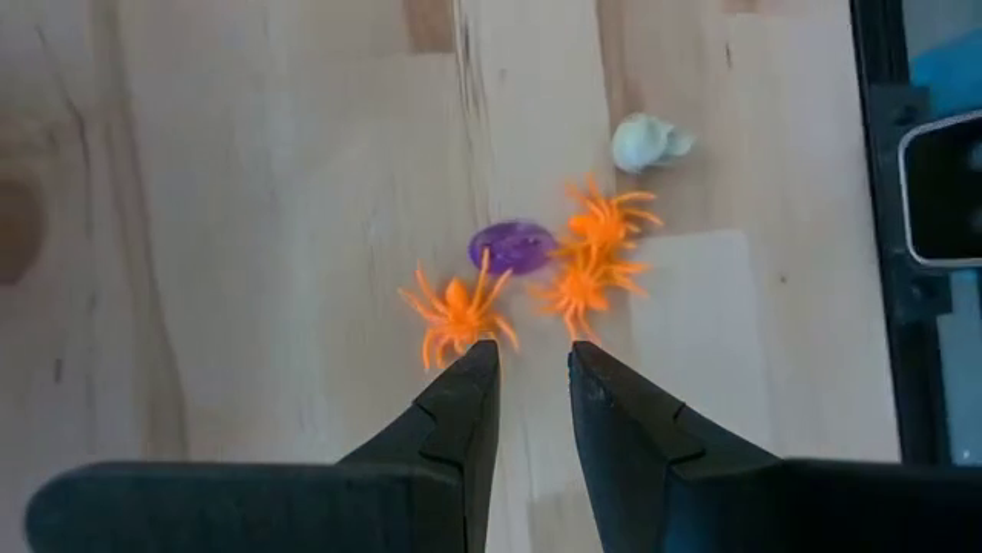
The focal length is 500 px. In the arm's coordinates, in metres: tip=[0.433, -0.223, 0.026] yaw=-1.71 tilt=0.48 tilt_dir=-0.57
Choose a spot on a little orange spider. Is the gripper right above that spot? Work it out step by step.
Little orange spider: pixel (462, 320)
Going straight down, the gripper lands at: (508, 357)
Gap right in the image ≈ -0.013 m
Gap up in the image ≈ 0.010 m
Image right, in the arm's axes = (cos(yaw), sin(yaw)) = (cos(-1.71), sin(-1.71)) = (-0.139, -0.990)
Image up, in the arm's axes = (-sin(yaw), cos(yaw)) = (0.990, -0.139)
Move = gap right * image right + gap up * image up = -0.013 * (-0.139, -0.990) + 0.010 * (0.990, -0.139) = (0.012, 0.011) m
Goal = tip + move = (0.433, -0.223) + (0.012, 0.011) = (0.445, -0.212) m
Distance to move = sqrt(0.012^2 + 0.011^2) = 0.016 m
Lined up (within 0.02 m)? 0.016 < 0.02, so yes
